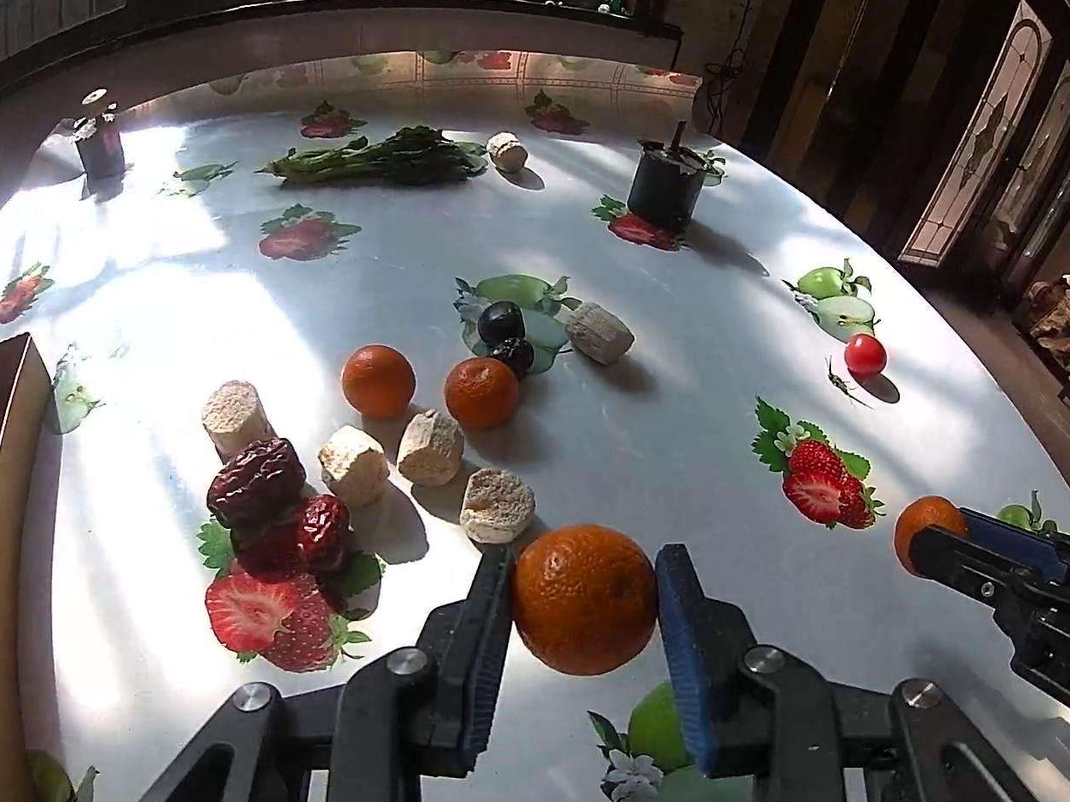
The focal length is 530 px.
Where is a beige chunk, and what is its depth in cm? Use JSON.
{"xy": [500, 504], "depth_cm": 19.3}
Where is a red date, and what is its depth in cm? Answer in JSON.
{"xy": [323, 527], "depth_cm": 16.9}
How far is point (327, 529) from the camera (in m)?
0.169
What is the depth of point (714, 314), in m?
0.345
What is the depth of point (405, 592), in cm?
18.1
